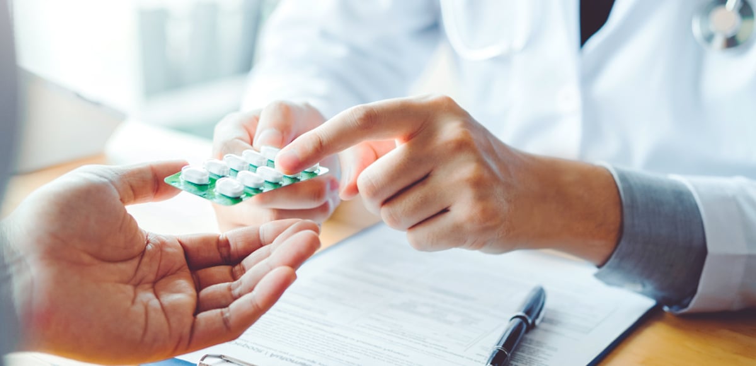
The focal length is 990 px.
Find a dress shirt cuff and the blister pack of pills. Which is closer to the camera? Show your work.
Dress shirt cuff: pixel (658, 238), depth ≈ 59.9 cm
Blister pack of pills: pixel (238, 177), depth ≈ 51.4 cm
Comparison: 51.4 < 59.9
Closer: blister pack of pills
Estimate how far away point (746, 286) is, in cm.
59.2
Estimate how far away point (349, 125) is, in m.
0.511
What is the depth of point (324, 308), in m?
0.567
